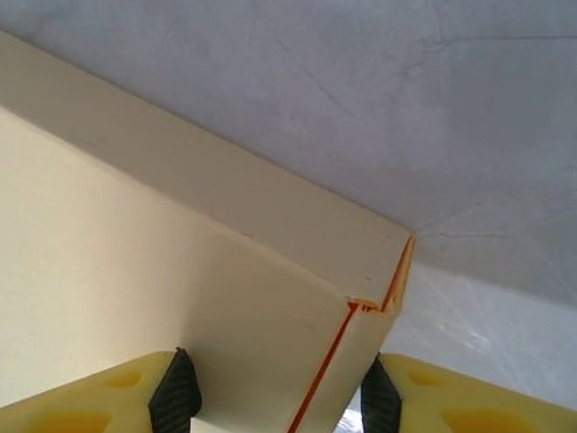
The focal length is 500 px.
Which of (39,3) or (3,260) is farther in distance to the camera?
(39,3)

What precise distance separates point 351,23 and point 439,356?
0.08 meters

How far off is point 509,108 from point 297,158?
0.05m

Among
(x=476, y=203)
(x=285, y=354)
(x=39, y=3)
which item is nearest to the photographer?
(x=285, y=354)

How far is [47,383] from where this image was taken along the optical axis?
108mm

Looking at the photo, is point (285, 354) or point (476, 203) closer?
point (285, 354)

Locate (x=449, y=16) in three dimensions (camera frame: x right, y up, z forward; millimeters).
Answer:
(32, 40, 100)

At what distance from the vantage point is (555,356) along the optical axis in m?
0.11

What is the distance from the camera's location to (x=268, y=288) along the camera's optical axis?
0.08 metres

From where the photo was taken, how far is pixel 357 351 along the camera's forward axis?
8.1 centimetres

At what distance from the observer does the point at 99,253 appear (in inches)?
3.59

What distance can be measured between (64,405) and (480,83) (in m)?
0.09

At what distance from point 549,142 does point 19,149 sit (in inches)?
4.00

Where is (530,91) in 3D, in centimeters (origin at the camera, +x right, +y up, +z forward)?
(4.7, 2.4, 9.8)

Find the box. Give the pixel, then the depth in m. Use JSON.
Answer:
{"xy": [56, 265], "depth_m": 0.096}

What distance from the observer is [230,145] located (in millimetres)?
120

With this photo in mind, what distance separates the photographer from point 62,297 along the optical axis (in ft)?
0.32

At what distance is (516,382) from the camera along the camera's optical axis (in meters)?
0.11
